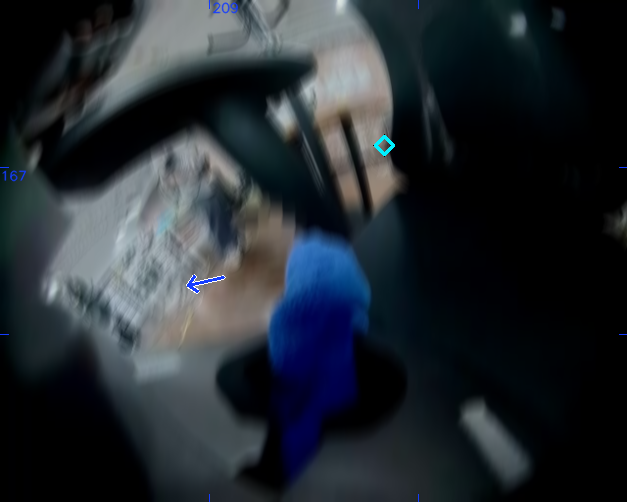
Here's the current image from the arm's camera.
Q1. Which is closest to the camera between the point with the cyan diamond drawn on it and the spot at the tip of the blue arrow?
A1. The spot at the tip of the blue arrow

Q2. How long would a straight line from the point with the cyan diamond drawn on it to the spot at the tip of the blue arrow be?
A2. 11.7 feet

